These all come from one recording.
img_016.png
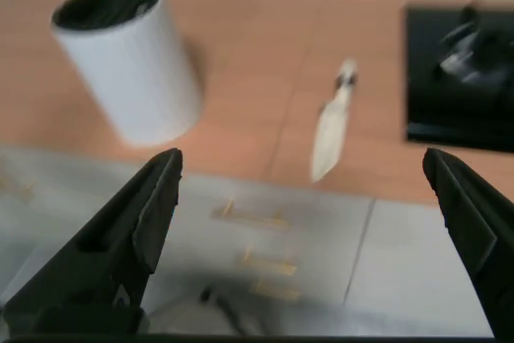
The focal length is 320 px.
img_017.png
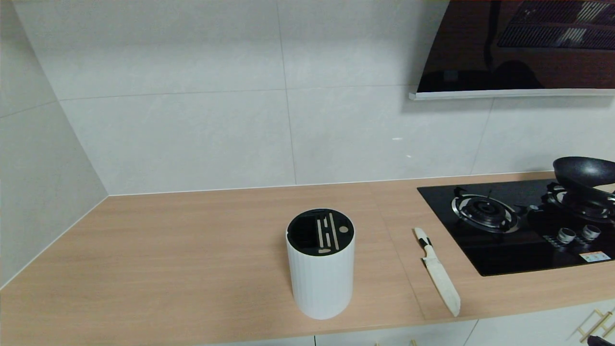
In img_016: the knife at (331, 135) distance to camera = 0.47 m.
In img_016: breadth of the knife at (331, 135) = 0.04 m.
